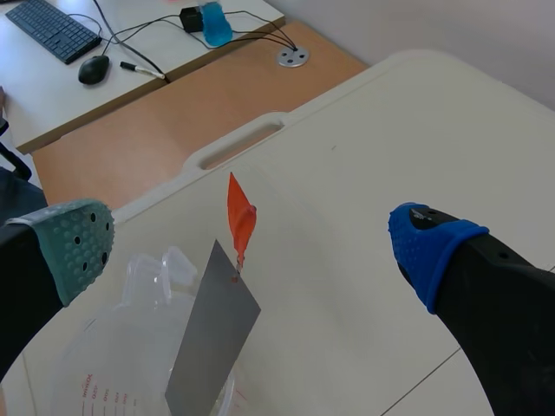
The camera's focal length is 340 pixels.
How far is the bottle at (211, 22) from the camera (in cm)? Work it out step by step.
True size ≈ 5.7 cm
Endpoints: (202, 24), (226, 20)
Apparent size = √((226 - 202)² + (24 - 20)²) = 24 px
Distance = focal length × true size / apparent size = 340 × 5.7 / 24 = 80.8 cm
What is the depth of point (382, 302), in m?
0.260
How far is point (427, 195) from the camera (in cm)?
30.3
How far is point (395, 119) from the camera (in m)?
0.354
